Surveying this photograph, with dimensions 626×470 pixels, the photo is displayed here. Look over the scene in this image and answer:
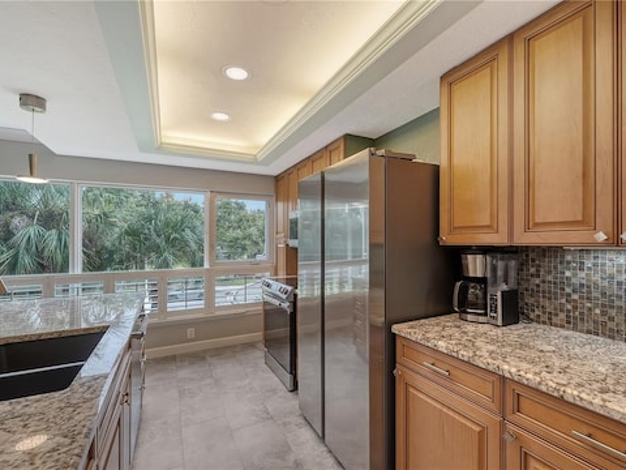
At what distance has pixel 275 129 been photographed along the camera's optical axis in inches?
124

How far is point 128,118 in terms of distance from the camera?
7.76 ft

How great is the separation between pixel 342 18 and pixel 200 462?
8.60ft

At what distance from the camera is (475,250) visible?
167 centimetres

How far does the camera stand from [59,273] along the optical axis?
11.3 ft

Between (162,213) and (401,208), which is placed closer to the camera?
(401,208)

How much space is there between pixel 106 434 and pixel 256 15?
6.00 feet

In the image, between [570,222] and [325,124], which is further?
[325,124]

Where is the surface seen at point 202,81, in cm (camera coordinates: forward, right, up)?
(222, -75, 105)

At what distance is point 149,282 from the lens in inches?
149

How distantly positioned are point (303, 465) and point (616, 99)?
2.31m

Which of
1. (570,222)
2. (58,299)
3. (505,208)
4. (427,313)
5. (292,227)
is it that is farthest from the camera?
(292,227)

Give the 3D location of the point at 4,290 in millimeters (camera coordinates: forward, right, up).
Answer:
(1191, -1109, -200)

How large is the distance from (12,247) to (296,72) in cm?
336

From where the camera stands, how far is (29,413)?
0.82 meters

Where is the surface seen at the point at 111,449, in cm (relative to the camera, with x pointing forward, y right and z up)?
(115, -71, -76)

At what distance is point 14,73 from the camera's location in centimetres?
178

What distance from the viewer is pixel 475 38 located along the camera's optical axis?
1412 millimetres

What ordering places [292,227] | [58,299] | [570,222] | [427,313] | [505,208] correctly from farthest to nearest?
[292,227]
[58,299]
[427,313]
[505,208]
[570,222]

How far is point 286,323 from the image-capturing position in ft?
9.34

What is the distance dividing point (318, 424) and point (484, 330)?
1.29 m

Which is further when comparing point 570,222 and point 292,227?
point 292,227

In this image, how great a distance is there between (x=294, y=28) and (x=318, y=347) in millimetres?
1878
